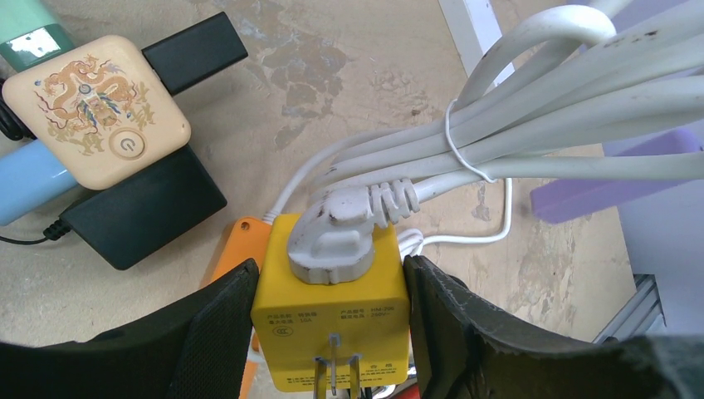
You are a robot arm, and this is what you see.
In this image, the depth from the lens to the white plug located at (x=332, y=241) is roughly 0.117 m.
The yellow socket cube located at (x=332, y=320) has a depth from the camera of 0.124 m.
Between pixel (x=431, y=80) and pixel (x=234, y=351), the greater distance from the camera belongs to pixel (x=431, y=80).
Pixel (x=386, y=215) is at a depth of 0.118 m.
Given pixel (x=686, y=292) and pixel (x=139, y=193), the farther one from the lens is pixel (x=686, y=292).
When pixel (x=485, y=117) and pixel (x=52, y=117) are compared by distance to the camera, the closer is pixel (x=485, y=117).
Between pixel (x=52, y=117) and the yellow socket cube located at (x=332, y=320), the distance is 0.149 m.
